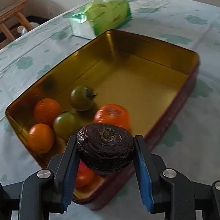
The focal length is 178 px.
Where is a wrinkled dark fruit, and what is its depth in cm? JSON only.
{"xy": [105, 148], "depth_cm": 10.0}
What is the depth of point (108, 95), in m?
0.267
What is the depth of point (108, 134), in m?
0.108
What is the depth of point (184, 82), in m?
0.188
